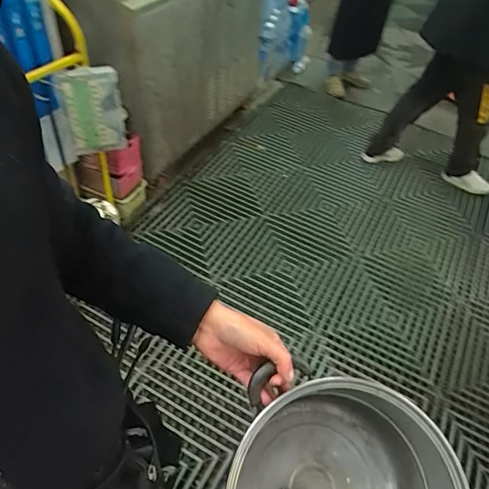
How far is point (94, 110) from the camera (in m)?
1.32
